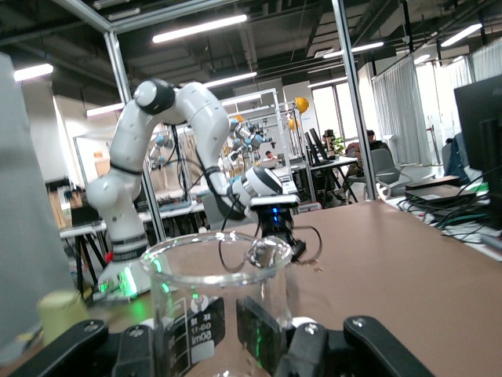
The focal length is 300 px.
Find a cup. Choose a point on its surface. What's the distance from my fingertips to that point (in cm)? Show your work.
Where the fingertips would meet: at (232, 300), depth ≈ 16.4 cm
Cup: at (222, 318), depth ≈ 9.3 cm
Ahead = object depth − fingertip depth = 9.3 − 16.4 = -7.1 cm
Right of the fingertips ≈ 0.1 cm
Down from the fingertips ≈ -2.0 cm
Total distance = √(ahead² + right² + down²) = √((-7.1)² + 0.1² + (-2.0)²) = 7.4 cm
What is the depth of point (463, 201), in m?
1.121
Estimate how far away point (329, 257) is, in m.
0.956
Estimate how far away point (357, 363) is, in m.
0.094
